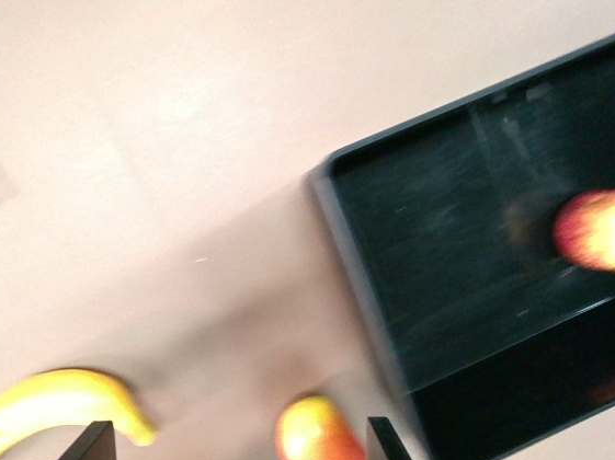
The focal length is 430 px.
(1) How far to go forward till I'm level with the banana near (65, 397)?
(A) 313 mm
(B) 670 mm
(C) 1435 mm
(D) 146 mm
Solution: D
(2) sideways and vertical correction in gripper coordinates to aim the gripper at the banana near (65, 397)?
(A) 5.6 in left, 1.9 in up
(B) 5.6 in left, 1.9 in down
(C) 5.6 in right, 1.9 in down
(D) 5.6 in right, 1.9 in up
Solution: B
